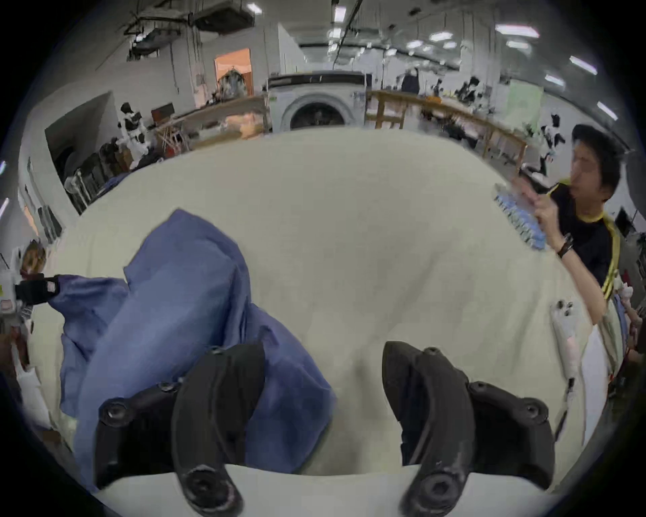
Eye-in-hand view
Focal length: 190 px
Question: how far away is the point at <211, 108> from the camera in this shot
(A) 36 inches
(B) 63 inches
Answer: (A)

Question: which of the point at <300, 223> and the point at <272, 265> does the camera see from farther away
(A) the point at <272, 265>
(B) the point at <300, 223>
Answer: (B)

Question: I need the actual distance from the point at <382, 248> to the point at <283, 288>, not the on-screen one.
(A) 15 inches
(B) 9 inches
(C) 5 inches
(D) 27 inches
Answer: (C)

Question: Who's closer to the camera, the point at <283, 288> or the point at <382, 248>?
(A) the point at <283, 288>
(B) the point at <382, 248>
Answer: (A)

Question: Is it the point at <285, 126> or the point at <369, 420> that's farther from the camera?
(A) the point at <285, 126>
(B) the point at <369, 420>
Answer: (A)

Question: How far are the point at <211, 108> and the point at <285, 126> from each other?
(A) 11 inches
(B) 23 inches
(C) 6 inches
(D) 46 inches
Answer: (B)

Question: If I drew a straight line from the point at <369, 420> to the point at <300, 223>, how long would it be?
(A) 10 inches
(B) 5 inches
Answer: (A)

